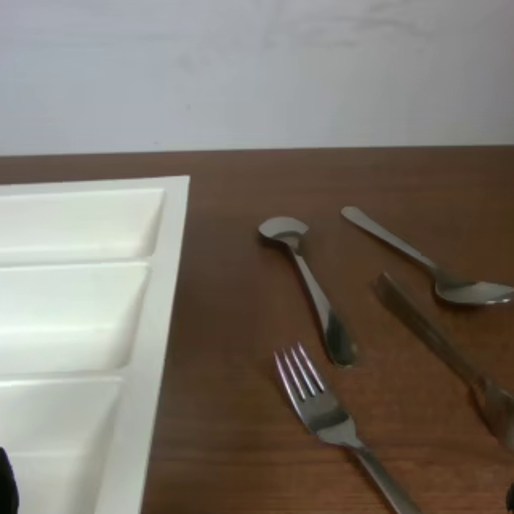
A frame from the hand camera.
[request] Moving the fork at column 322, row 413 and the spoon at column 284, row 229 only sideways so that one eclipses the other as seen from the camera, which gets eclipsed, the spoon at column 284, row 229 or the fork at column 322, row 413?
[reply] the spoon
[request] Suppose one were moved onto the camera's line of sight to the other, both keeping their distances. Which of the fork at column 322, row 413 or the spoon at column 284, row 229 would be blocked?
[reply] the spoon
